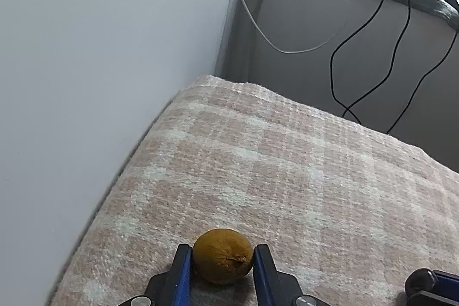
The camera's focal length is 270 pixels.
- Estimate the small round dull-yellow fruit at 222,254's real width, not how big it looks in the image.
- Somewhere near 2.6 centimetres.
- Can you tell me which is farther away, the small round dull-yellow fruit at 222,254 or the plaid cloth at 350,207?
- The plaid cloth is farther.
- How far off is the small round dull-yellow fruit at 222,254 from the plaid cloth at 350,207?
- roughly 10.3 centimetres
